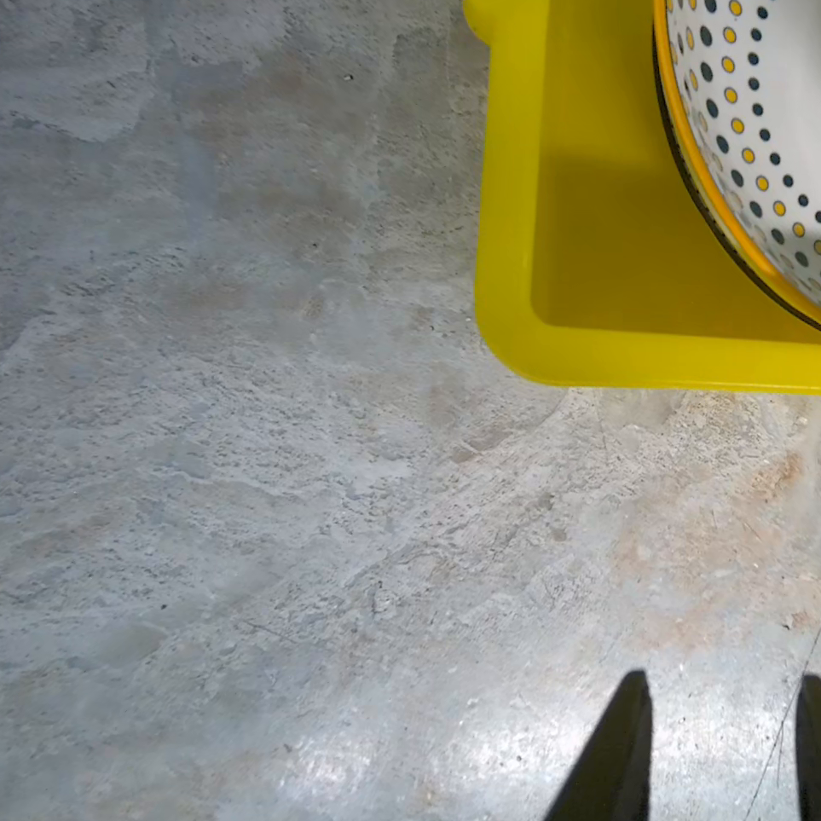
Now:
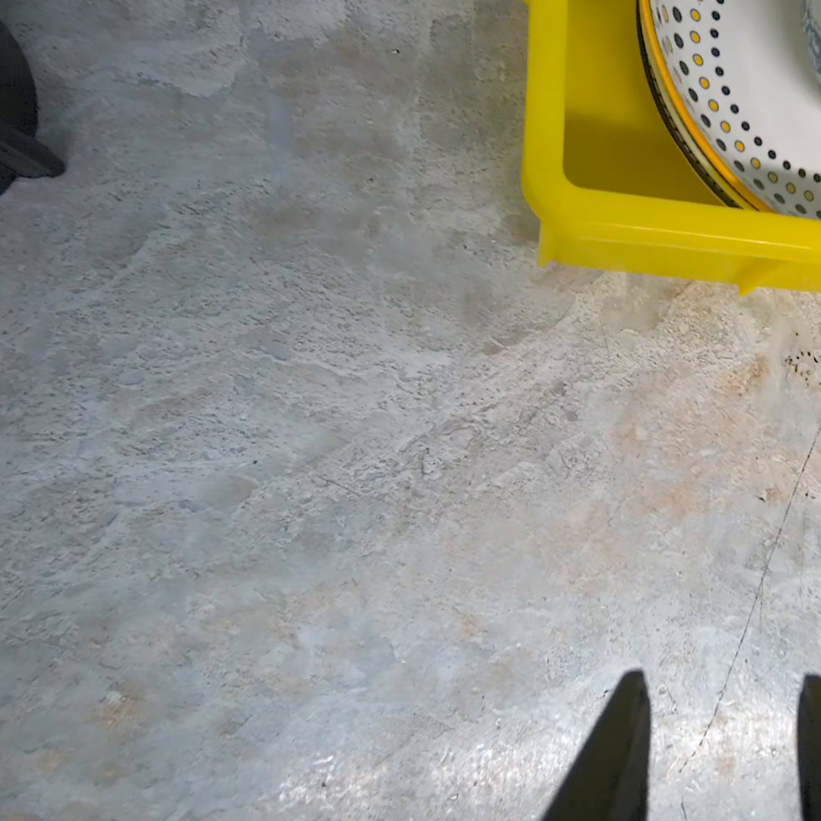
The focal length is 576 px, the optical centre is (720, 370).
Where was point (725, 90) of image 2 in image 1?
[764, 135]
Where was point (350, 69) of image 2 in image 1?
[290, 101]
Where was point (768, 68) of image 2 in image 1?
[820, 101]
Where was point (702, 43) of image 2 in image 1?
[737, 72]
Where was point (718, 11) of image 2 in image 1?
[759, 28]
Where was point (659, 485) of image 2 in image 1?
[663, 615]
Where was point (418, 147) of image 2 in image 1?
[375, 202]
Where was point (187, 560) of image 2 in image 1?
[77, 731]
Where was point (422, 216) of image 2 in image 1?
[378, 289]
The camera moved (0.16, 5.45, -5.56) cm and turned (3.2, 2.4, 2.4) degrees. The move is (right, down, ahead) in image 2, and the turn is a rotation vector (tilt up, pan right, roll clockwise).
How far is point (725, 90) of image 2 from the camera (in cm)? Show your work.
In image 1: (764, 135)
Lens distortion: small, but non-square pixels can throw off triangulation
Depth by eye ~ 27.4 cm
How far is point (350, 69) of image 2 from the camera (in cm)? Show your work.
In image 1: (290, 101)
Lens distortion: small, but non-square pixels can throw off triangulation
Depth by eye ~ 25.4 cm
